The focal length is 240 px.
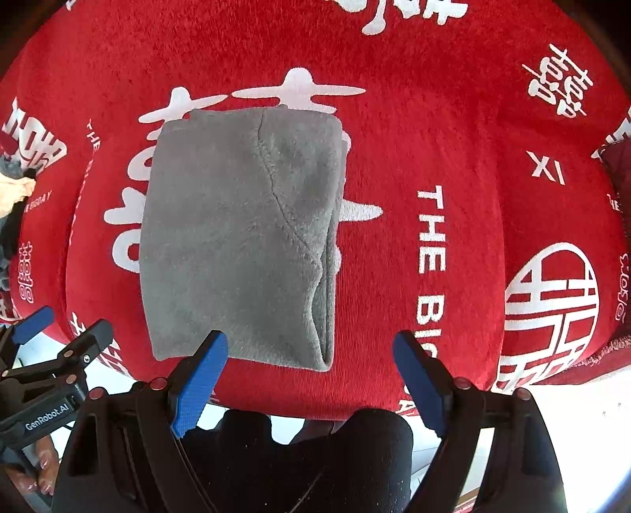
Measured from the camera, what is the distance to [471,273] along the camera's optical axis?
24.4 cm

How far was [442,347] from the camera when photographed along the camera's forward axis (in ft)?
0.791

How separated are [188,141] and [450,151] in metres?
0.328

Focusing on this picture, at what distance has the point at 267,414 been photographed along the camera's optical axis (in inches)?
11.31

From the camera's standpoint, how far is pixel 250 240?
206 mm

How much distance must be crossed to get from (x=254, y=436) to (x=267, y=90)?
0.481m

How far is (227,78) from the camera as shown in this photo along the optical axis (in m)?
0.276

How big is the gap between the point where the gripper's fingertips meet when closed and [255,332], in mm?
101

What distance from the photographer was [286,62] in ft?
0.851

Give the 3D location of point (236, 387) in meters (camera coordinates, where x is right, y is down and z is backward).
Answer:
(-0.093, 0.151, -0.269)

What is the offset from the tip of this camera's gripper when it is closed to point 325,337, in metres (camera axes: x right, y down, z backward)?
(0.013, 0.025, -0.079)

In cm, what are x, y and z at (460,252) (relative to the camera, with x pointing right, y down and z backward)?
(17.6, -1.8, -24.4)

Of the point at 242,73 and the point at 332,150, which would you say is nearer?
the point at 332,150

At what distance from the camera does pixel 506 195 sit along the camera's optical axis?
0.264 m

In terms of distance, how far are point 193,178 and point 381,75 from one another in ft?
0.993

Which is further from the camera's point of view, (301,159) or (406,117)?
(406,117)

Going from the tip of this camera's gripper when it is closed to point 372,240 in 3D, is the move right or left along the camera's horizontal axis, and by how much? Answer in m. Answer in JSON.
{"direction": "right", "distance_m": 0.064}

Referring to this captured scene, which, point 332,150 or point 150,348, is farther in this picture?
point 150,348

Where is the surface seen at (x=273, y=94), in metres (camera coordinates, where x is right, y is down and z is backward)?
(-0.053, -0.248, -0.280)

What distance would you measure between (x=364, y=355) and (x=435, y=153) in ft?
0.862

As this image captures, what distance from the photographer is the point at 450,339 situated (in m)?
0.241

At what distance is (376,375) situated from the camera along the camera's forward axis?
24.8 centimetres

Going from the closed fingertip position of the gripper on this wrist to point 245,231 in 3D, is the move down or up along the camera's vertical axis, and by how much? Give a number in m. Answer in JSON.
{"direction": "up", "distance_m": 0.068}

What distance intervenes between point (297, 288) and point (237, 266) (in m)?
0.059

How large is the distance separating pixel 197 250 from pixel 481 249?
12.57 inches
